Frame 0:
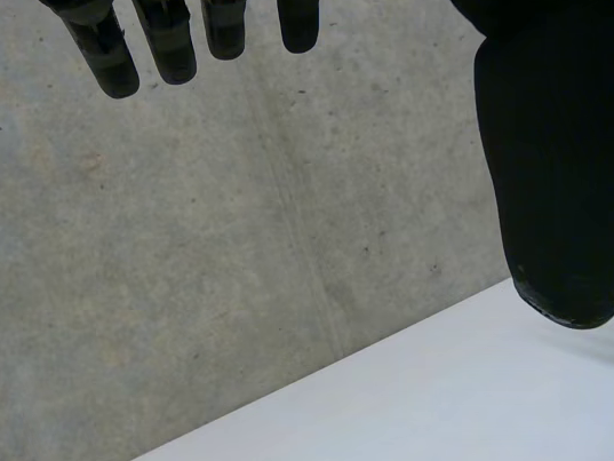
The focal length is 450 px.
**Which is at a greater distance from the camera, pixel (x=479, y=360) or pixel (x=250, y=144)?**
pixel (x=250, y=144)

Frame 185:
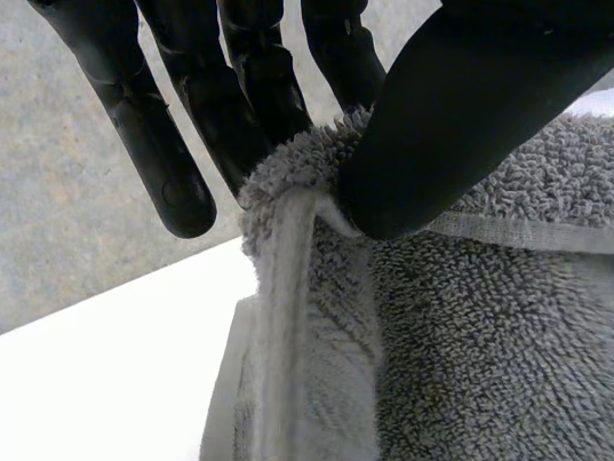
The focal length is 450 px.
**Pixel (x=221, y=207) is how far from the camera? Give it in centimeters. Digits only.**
66.0

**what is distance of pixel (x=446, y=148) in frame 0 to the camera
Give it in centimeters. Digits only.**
77.9

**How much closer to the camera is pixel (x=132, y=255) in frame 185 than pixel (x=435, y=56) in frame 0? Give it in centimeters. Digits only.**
13.4

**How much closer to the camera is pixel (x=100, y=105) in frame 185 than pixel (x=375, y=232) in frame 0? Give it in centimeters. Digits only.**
15.6

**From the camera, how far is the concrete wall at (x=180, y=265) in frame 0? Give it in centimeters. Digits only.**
65.2

